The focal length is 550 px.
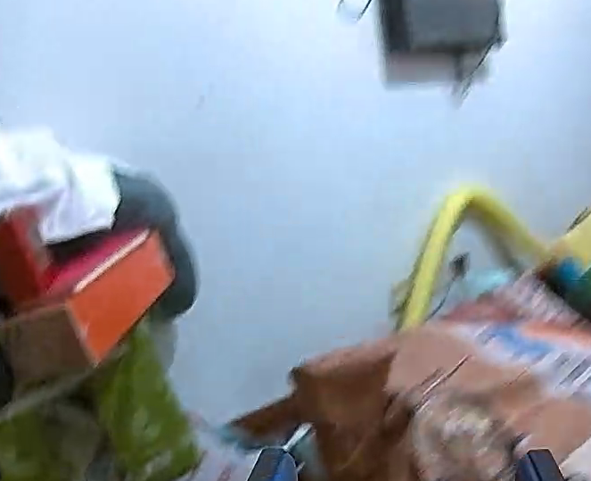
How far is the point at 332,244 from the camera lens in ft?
4.94

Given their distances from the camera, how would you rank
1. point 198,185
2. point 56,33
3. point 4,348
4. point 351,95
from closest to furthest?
point 4,348 < point 56,33 < point 198,185 < point 351,95

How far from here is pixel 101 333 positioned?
2.296ft

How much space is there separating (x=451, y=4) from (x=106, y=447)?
4.569 ft

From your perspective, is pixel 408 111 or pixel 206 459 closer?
pixel 206 459

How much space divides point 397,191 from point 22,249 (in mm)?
1120

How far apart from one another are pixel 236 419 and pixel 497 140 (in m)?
1.20

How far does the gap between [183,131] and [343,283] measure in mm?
620

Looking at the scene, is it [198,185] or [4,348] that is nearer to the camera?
[4,348]

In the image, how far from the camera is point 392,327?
165.1cm

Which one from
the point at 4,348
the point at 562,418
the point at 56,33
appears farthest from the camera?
the point at 56,33

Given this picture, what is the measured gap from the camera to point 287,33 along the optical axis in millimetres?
1336

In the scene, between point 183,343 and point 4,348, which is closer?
point 4,348

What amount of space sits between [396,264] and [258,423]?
24.06 inches

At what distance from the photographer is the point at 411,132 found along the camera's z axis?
5.109 ft

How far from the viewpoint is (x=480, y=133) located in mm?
1675

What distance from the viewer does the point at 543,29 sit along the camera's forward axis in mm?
1725

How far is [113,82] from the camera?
46.31 inches

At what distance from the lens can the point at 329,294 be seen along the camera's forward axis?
60.11 inches

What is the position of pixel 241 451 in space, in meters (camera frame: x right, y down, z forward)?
(-0.129, 0.448, 1.129)

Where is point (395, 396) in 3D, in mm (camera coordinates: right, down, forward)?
(125, 198, 670)

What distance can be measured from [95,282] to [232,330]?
73.5 centimetres

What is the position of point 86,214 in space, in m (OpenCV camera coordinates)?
(-0.324, -0.048, 0.810)
